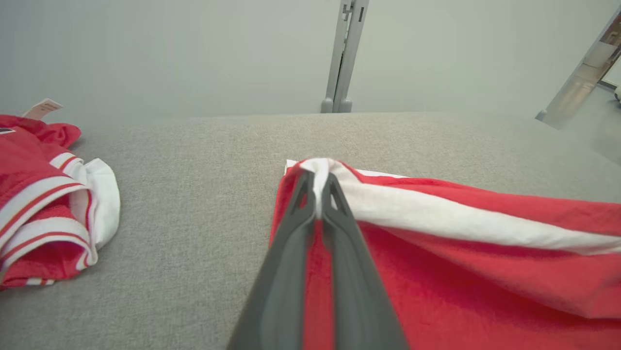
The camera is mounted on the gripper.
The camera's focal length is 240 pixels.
[request] depth of point (105, 308)
[reply] about 16 centimeters
[request] Which of point (380, 12) and point (255, 154) is at the greater distance from the camera?
[reply] point (380, 12)
[request] How far away does point (151, 195) sit from the point where this was shot?
[reply] about 23 centimeters
[request] Depth estimate for point (468, 33), please.
[reply] about 73 centimeters
